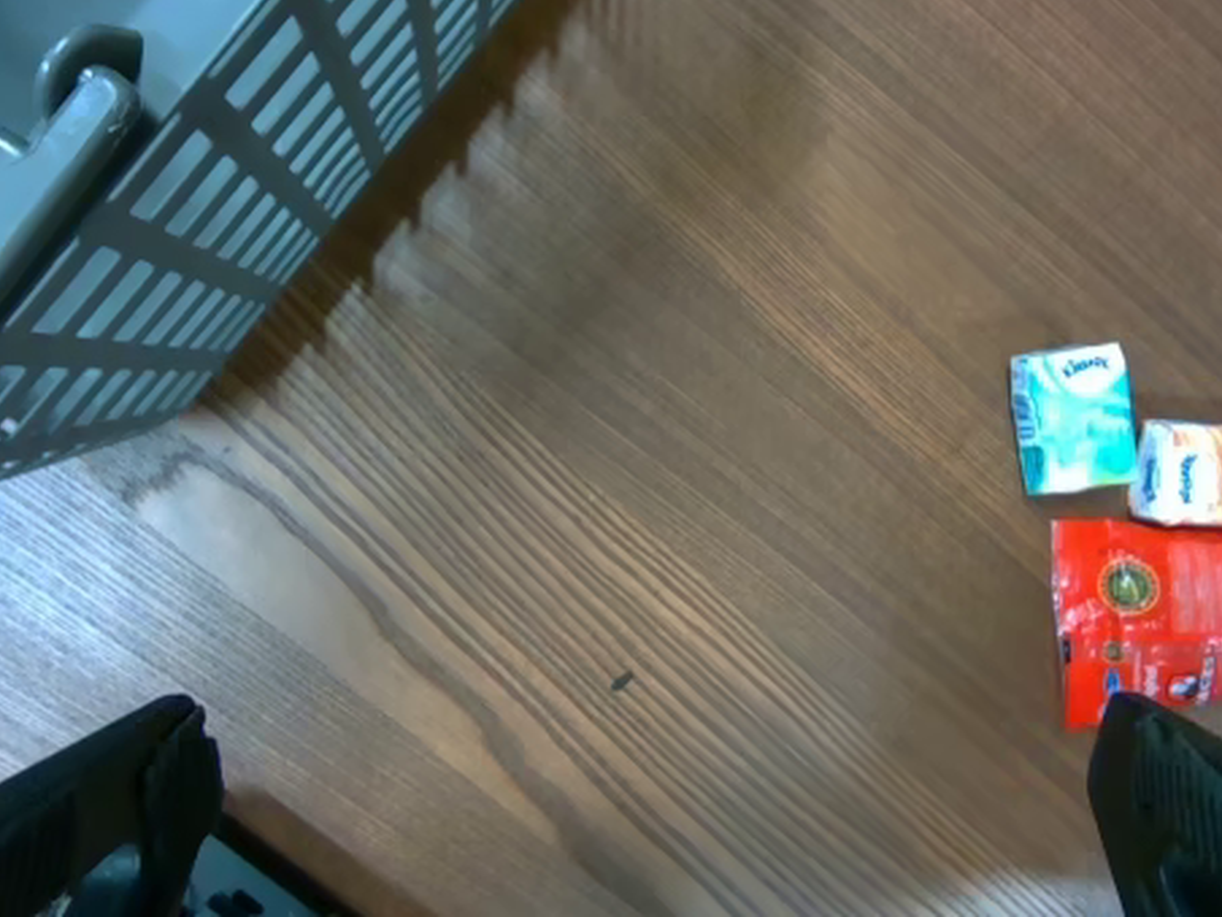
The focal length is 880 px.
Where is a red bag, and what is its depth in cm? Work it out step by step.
Position in the image: (1199, 609)
Opposite edges: (1201, 531), (1215, 698)
Apparent size = √((1215 - 1201)² + (698 - 531)²) = 168 px
True size ≈ 8.8 cm
Depth = focal length · true size / apparent size = 880 · 8.8 / 168 = 46.1 cm
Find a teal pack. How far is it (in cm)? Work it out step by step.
Position in the image: (1071, 401)
Opposite edges: (1064, 351), (1085, 487)
Apparent size = √((1085 - 1064)² + (487 - 351)²) = 138 px
True size ≈ 7.0 cm
Depth = focal length · true size / apparent size = 880 · 7.0 / 138 = 44.6 cm
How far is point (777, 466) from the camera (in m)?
0.449
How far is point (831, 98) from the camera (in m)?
0.451
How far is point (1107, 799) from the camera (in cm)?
9.2
